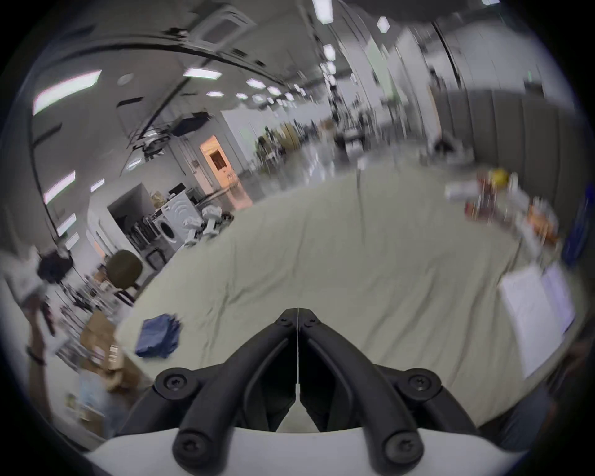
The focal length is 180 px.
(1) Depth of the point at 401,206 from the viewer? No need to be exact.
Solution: 51 centimeters
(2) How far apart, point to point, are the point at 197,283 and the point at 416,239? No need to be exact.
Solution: 78 centimeters
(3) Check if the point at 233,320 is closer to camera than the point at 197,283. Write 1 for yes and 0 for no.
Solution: 1
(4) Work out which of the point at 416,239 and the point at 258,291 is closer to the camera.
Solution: the point at 416,239
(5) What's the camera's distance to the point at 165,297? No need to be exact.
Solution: 66 centimeters
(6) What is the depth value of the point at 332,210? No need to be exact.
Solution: 67 centimeters
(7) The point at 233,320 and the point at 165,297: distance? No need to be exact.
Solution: 53 centimeters
